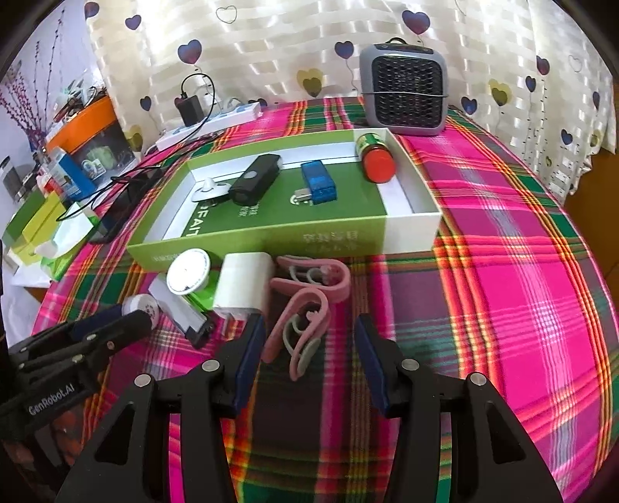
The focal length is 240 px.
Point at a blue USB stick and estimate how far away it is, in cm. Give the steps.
Position in the image: (317, 177)
Opposite edges: (306, 186), (331, 177)
Span in the image = sqrt((331 - 306)^2 + (186 - 177)^2) = 27 px
Actual span: about 2.3 cm
Depth = focal length * actual span / span in the image = 240 * 2.3 / 27 = 20.4 cm
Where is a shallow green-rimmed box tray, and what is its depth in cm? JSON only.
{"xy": [355, 226], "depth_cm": 13.6}
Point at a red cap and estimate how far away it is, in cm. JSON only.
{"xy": [379, 165], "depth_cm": 19.2}
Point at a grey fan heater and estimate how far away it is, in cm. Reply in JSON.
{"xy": [405, 82], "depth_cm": 21.6}
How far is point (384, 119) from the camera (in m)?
0.26
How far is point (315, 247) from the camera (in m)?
0.15
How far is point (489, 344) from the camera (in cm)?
10.4
